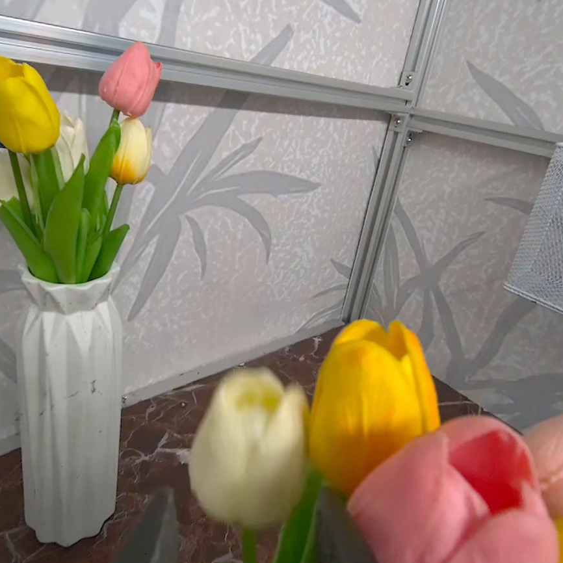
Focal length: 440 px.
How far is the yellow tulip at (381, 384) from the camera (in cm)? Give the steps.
Actual size ≈ 3.3 cm
Edges: (309, 440), (423, 353)
Size in pixels = √((423 − 309)² + (440 − 353)²) = 143 px
Depth = focal length × actual size ÷ size in pixels = 440 × 3.3 ÷ 143 = 10.2 cm
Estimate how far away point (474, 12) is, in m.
0.66
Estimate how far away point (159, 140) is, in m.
0.51
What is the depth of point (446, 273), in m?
0.75
